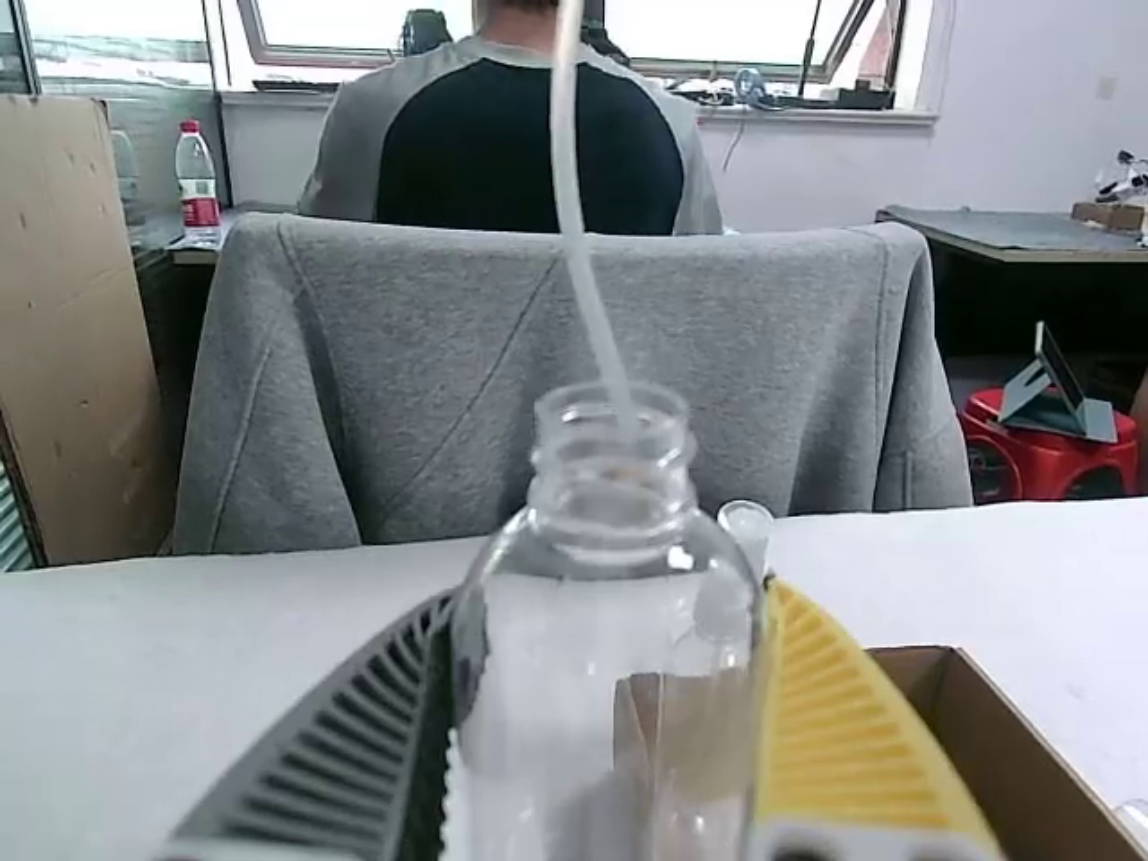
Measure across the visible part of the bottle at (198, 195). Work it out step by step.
True span ≈ 20.6 cm
Endpoints: (189, 120), (204, 243)
Span in the image = sqrt((204 - 189)^2 + (243 - 120)^2) = 124 px
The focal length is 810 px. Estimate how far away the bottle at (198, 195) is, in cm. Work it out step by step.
Distance from the camera = focal length * true span / span in the image = 810 * 20.6 / 124 = 134.6 cm
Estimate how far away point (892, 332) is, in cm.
55.3
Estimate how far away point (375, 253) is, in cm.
48.9
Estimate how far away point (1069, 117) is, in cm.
219.6
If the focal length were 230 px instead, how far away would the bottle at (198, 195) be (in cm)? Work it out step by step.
Distance from the camera = focal length * true span / span in the image = 230 * 20.6 / 124 = 38.2 cm
